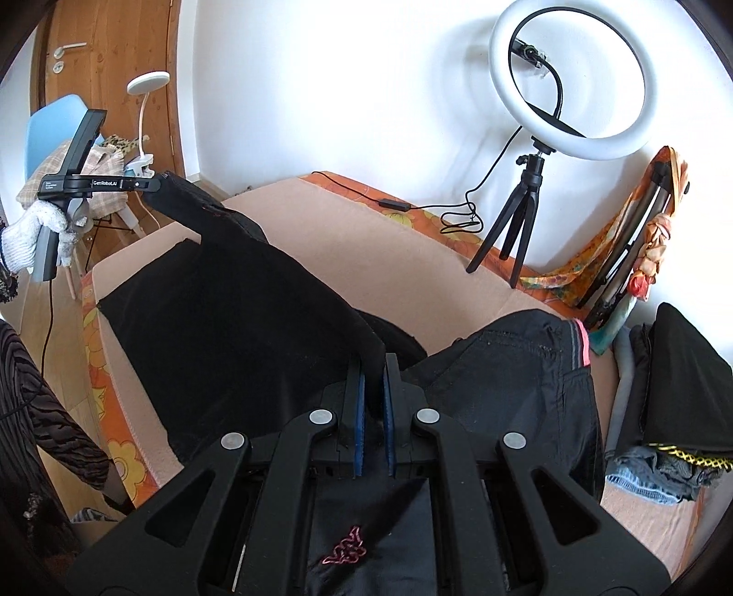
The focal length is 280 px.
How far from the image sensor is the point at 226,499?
46 millimetres

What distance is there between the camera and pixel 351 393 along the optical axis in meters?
0.092

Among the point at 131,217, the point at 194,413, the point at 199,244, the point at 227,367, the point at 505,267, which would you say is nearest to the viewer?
the point at 194,413

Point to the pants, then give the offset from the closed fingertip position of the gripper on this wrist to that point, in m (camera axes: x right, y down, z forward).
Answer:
[220,330], offset (-0.161, 0.008, 0.145)

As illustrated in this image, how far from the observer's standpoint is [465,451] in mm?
62

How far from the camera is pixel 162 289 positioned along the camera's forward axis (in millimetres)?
323

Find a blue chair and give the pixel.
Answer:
[51, 133]

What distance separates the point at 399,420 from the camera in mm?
79

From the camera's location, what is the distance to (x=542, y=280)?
0.412m

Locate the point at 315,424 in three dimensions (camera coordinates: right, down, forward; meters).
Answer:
(-0.015, 0.039, 0.074)

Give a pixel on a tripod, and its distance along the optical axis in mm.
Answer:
(532, 197), 337 mm

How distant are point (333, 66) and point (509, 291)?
0.634 m

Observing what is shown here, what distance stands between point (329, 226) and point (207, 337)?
0.290m

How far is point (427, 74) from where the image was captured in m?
0.413

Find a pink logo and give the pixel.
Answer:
(344,550)

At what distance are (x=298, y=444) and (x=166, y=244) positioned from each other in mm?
502

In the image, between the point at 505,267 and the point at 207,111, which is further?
the point at 207,111

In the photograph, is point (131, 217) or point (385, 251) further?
point (131, 217)

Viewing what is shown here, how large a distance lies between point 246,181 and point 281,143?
367mm

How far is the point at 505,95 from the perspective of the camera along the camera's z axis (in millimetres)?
283

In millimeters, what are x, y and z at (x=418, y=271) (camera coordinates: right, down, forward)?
(75, -28, 418)
